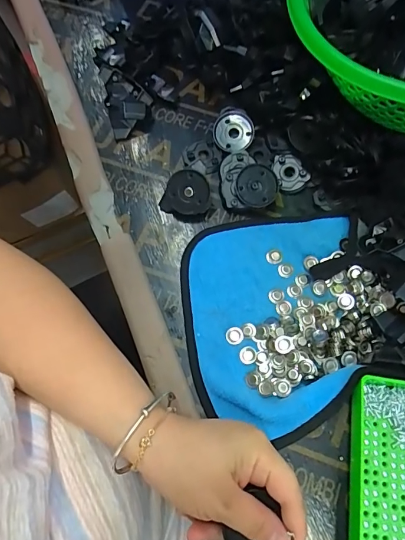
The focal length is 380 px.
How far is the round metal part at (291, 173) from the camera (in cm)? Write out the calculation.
Endpoints: (288, 153), (288, 193)
Physical size ≈ 4.2 cm
Apparent size = 193 - 153 = 40 px
Distance from the camera = focal length · physical size / apparent size = 380 · 4.2 / 40 = 39.9 cm
